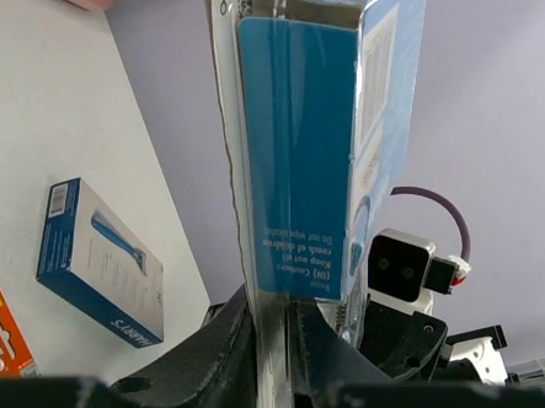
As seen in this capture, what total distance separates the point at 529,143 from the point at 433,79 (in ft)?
0.700

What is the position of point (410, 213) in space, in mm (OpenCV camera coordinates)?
(259, 18, 900)

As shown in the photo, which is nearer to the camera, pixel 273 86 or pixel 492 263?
pixel 273 86

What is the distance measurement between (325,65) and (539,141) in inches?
35.69

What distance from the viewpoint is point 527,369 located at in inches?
37.41

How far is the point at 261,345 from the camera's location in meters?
0.117

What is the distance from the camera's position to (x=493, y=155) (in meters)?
0.865

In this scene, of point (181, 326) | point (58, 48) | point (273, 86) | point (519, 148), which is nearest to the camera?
point (273, 86)

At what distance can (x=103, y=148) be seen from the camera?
65.1 centimetres

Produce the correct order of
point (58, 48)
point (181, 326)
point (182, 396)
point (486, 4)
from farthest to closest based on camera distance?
point (486, 4) > point (181, 326) > point (58, 48) > point (182, 396)

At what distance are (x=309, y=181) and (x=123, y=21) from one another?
0.855 meters

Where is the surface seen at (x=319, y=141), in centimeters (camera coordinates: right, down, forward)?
(0.9, -1.2, 9.3)

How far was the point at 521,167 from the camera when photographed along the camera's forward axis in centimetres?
86.8

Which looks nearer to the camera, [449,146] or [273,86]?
[273,86]

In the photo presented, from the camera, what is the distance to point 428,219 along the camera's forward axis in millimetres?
902

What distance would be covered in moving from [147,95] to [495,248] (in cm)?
71.0

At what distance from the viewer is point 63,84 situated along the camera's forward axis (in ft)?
1.940

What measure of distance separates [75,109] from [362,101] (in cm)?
58.0

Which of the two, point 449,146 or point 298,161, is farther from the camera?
point 449,146

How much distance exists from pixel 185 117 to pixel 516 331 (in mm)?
778

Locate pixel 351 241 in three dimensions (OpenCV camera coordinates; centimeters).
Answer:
(1.7, 0.8, 10.5)

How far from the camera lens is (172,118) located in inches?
35.03

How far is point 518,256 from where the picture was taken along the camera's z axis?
91.2 centimetres
